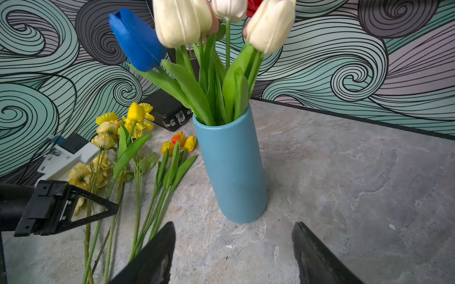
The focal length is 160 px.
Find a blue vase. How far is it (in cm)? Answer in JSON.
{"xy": [231, 166], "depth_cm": 21.3}
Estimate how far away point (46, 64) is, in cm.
44.7
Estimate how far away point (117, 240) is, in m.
0.333
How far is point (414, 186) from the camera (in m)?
0.305
